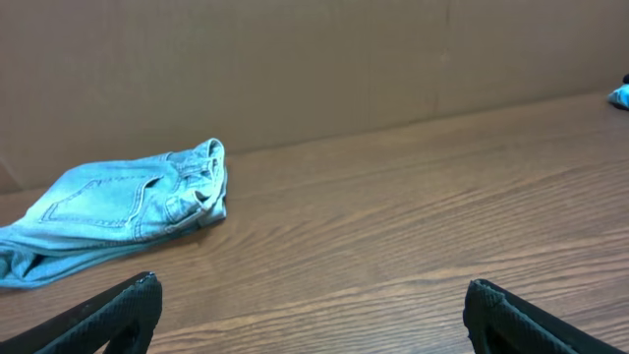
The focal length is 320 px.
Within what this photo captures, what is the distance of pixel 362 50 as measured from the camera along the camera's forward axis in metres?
0.56

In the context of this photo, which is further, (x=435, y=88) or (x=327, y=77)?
(x=435, y=88)

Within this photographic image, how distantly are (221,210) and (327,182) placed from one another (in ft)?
0.53

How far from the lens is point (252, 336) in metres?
0.27

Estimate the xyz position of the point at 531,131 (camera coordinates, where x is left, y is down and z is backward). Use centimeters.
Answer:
(-38.3, -8.3, -56.3)

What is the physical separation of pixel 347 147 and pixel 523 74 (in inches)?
15.77

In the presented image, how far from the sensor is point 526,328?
69 millimetres

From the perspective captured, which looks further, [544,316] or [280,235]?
[280,235]

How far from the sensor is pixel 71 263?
36.4cm

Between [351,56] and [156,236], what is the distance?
16.47 inches

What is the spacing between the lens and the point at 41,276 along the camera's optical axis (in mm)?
354

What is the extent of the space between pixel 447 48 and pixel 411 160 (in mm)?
237

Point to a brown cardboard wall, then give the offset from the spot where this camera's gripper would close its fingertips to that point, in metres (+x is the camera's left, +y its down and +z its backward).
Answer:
(314, 69), offset (0.000, -0.224, -0.462)

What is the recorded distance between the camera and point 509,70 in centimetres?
63.3

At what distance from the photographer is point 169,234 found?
39.0 centimetres

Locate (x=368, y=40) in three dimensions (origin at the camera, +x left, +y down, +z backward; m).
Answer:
(-0.090, -0.237, -0.549)

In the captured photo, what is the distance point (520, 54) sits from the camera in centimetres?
62.0

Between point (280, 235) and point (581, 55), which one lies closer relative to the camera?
point (280, 235)
